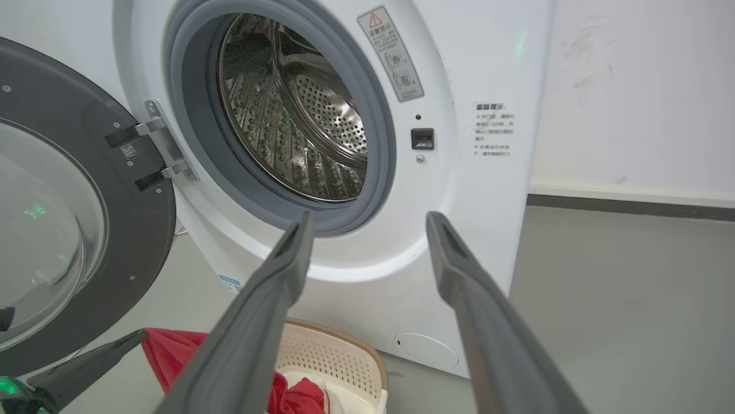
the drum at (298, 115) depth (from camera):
77.7 cm
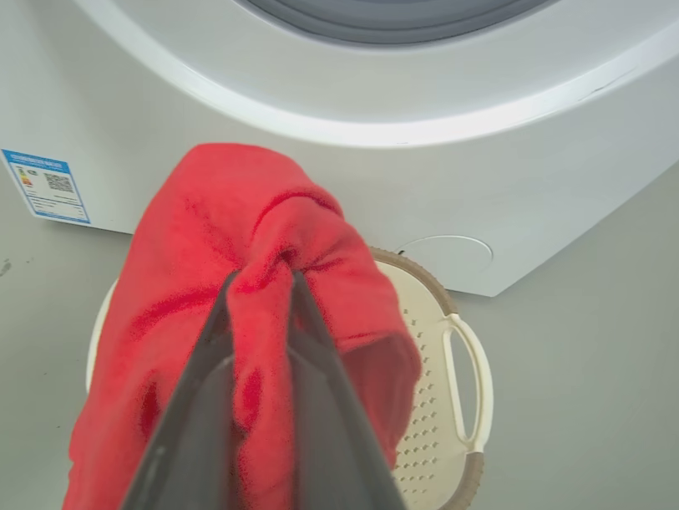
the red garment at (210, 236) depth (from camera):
11.4 cm
